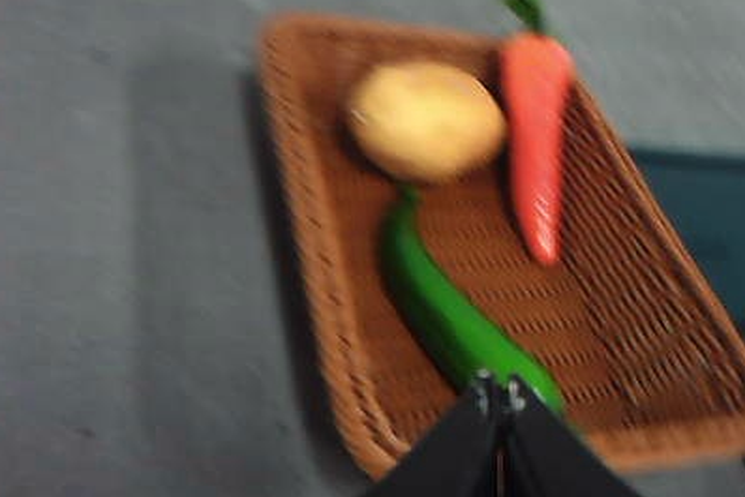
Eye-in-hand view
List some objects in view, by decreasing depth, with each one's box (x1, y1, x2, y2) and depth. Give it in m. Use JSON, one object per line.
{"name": "yellow potato", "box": [347, 62, 507, 184], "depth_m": 0.429}
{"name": "green cucumber", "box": [379, 186, 565, 414], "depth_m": 0.365}

